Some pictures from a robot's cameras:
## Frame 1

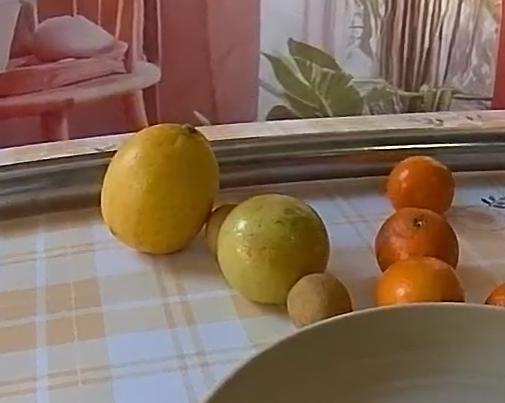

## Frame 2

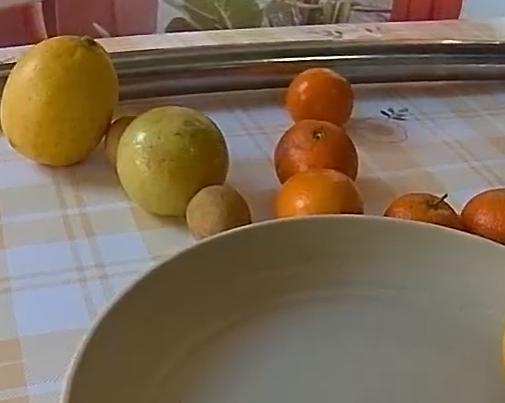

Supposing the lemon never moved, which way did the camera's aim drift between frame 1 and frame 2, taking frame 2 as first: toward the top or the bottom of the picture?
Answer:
the top
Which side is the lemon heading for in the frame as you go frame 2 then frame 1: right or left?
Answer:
right
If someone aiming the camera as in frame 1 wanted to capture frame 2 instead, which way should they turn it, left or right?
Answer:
right
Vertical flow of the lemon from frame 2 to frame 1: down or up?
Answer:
down
